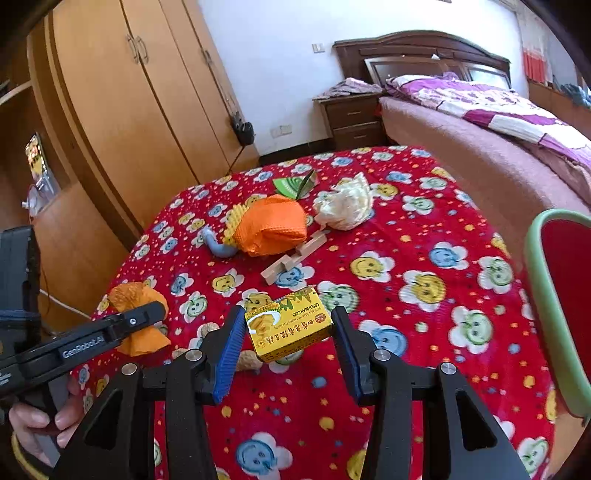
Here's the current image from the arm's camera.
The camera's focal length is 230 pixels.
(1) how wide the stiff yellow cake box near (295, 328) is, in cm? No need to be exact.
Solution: Best guess: 4 centimetres.
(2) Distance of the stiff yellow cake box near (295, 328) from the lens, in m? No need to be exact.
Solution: Depth: 0.11 metres.
